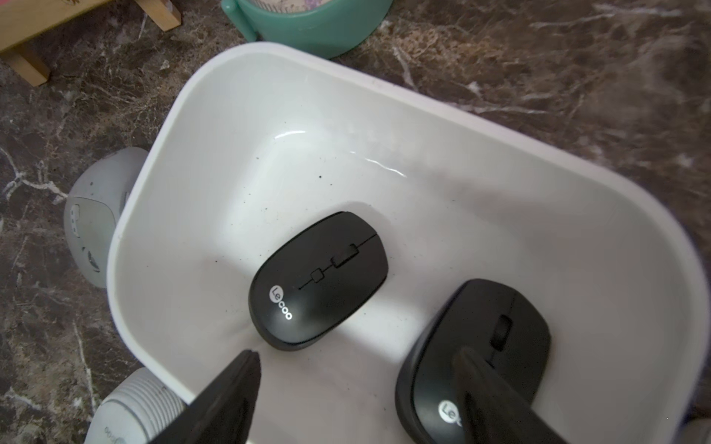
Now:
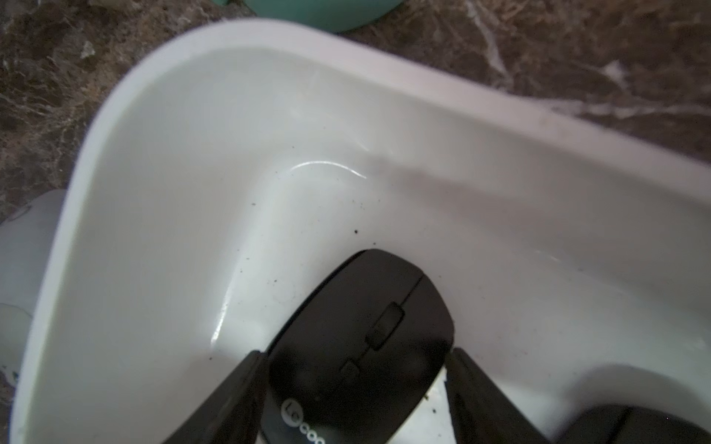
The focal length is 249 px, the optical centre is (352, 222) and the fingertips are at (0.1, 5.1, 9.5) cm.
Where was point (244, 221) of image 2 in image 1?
[250, 168]
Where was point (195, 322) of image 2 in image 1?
[209, 230]
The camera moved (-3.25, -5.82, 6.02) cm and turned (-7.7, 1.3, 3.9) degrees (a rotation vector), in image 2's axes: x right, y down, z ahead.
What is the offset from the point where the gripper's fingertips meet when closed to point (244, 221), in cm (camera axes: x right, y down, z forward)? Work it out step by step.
In image 1: (250, 168)
Lens distortion: small
Without the rotation = (250, 168) rotated by (7.7, -1.3, -3.9) degrees = (235, 139)
Parallax in y = 139 - 221 = -82 px
Pixels from centre = 139 - 222 = -83 px
Depth = (focal length * move down - pixels from centre * move ahead) / parallax = (249 * (-5.82) - (-83) * 6.02) / (-82) = (-1449.18 - (-499.66)) / (-82) = -949.52 / (-82) = 11.6 cm
Right of the camera = (x - centre x) * depth / focal length = (244 - 352) * 11.6 / 249 = -5.0 cm
Down from the camera = (y - centre y) * depth / focal length = (221 - 222) * 11.6 / 249 = 0.0 cm
From the fingertips = (right, down, depth) - fingertips = (-5.0, 0.0, 11.6) - (0.1, 5.1, 9.5) = (-5.1, -5.1, 2.1) cm
Between the fingers? no
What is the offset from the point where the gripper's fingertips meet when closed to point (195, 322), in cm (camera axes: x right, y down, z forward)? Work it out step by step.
In image 1: (209, 230)
Lens distortion: small
Without the rotation = (209, 230) rotated by (7.7, -1.3, -3.9) degrees = (201, 206)
Parallax in y = 206 - 322 = -116 px
Pixels from centre = 206 - 222 = -16 px
Depth = (focal length * move down - pixels from centre * move ahead) / parallax = (249 * (-5.82) - (-16) * 6.02) / (-116) = (-1449.18 - (-96.32)) / (-116) = -1352.86 / (-116) = 11.7 cm
Right of the camera ~ -7.4 cm
Down from the camera ~ 4.3 cm
From the fingertips = (right, down, depth) - fingertips = (-7.4, 4.3, 11.7) - (0.1, 5.1, 9.5) = (-7.5, -0.8, 2.2) cm
Between the fingers? no
